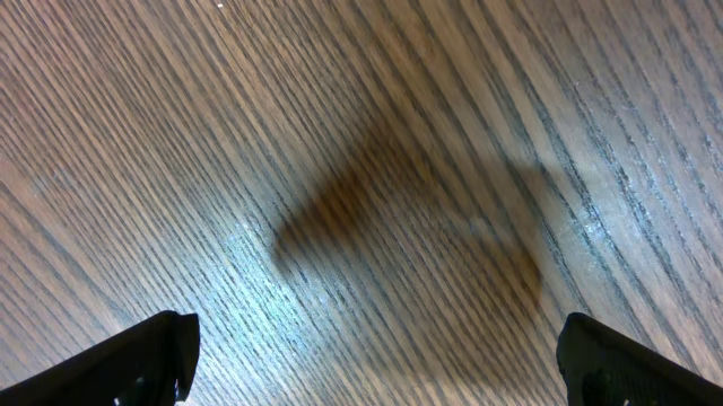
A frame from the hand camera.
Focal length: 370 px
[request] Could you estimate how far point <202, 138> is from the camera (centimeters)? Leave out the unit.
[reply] 11.6
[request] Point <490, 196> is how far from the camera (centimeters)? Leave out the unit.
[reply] 10.7
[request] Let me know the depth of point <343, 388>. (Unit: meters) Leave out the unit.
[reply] 0.130
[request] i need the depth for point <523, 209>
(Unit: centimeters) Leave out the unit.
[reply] 10.6
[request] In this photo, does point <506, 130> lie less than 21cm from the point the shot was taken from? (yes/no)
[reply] yes
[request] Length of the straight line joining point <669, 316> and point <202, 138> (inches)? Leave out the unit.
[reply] 6.0
